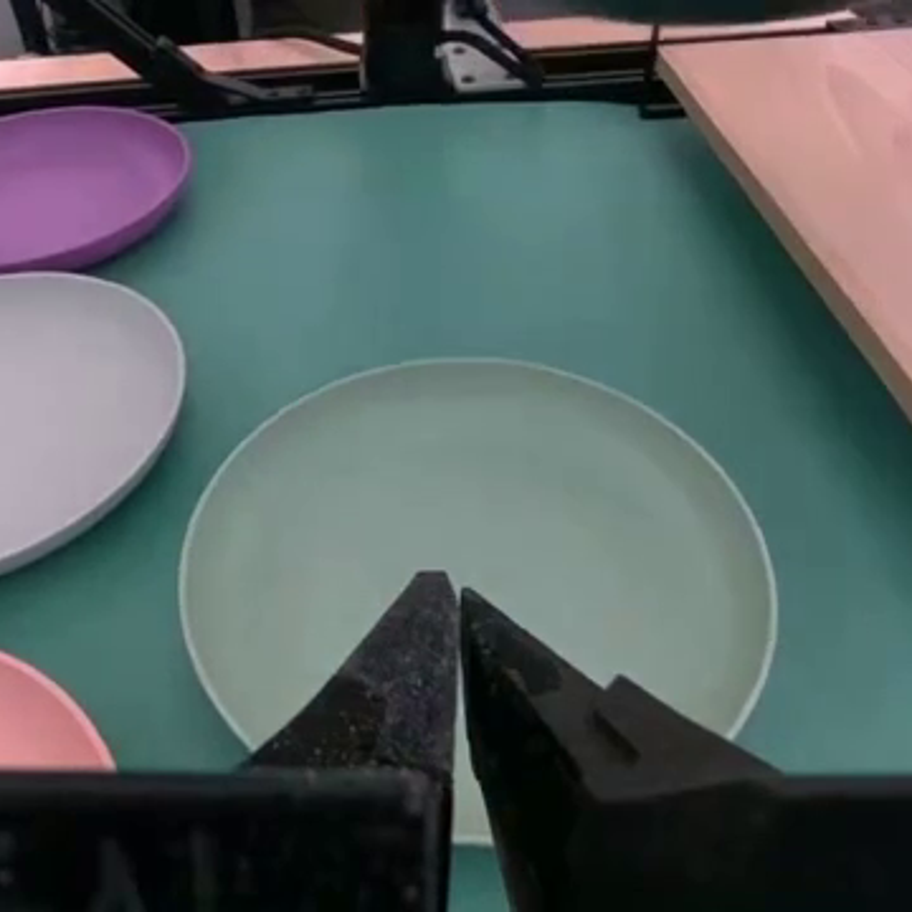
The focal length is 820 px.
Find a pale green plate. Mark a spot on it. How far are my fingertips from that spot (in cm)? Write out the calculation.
Where the fingertips would meet: at (444, 601), depth: about 10.9 cm
Pale green plate: at (475, 535), depth: about 31.1 cm
Forward = object depth - fingertip depth = 31.1 - 10.9 = 20.2 cm
Right of the fingertips: about 3.1 cm
Down from the fingertips: about 1.0 cm
Distance = sqrt(forward^2 + right^2 + down^2) = sqrt(20.2^2 + 3.1^2 + 1.0^2) = 20.5 cm
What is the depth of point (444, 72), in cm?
56.1
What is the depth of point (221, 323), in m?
0.411
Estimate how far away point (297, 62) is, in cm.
61.8
